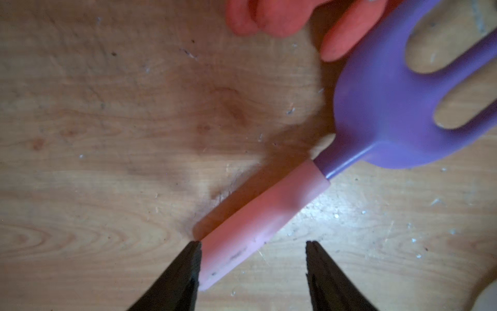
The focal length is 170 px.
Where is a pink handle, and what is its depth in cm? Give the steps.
Pixel: (246, 231)
Edges: (242, 208), (268, 240)
Size in pixels = √((268 − 242)² + (240 − 208)²) = 41 px
True size ≈ 2.3 cm
Distance from the camera = focal length × true size / size in pixels = 170 × 2.3 / 41 = 9.5 cm
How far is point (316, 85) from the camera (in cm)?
9.2
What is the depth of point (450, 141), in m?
0.081
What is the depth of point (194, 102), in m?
0.095
